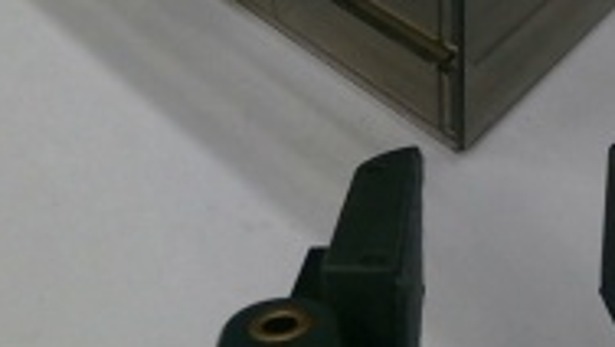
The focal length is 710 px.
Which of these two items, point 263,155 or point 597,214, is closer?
point 597,214

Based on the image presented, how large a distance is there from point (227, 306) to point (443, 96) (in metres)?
0.078

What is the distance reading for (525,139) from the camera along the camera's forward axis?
0.202m

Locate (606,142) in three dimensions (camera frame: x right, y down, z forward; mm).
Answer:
(87, -9, 196)

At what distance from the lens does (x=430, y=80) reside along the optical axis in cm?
18.8

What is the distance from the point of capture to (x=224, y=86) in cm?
23.5

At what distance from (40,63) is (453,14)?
150mm

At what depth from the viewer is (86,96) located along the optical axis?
0.242m

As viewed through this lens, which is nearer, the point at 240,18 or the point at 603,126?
the point at 603,126

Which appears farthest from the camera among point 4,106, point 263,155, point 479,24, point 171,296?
point 4,106

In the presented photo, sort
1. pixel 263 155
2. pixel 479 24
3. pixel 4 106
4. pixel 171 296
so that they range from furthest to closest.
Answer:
pixel 4 106 > pixel 263 155 > pixel 171 296 > pixel 479 24

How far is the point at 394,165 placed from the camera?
0.099 metres

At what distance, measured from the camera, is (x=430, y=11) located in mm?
170

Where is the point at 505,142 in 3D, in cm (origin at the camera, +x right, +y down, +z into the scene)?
(5.8, -0.9, 20.3)

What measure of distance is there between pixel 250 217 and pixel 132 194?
3.6 centimetres

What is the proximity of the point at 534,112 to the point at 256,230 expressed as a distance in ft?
0.289

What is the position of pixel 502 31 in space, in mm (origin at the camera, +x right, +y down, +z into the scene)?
(50, -37, 176)

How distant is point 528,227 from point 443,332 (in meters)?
0.037

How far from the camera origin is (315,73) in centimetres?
23.1

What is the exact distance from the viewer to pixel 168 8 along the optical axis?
26.0cm

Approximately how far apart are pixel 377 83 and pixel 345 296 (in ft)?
0.485

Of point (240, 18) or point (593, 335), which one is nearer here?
point (593, 335)

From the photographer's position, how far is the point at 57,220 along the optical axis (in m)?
0.217
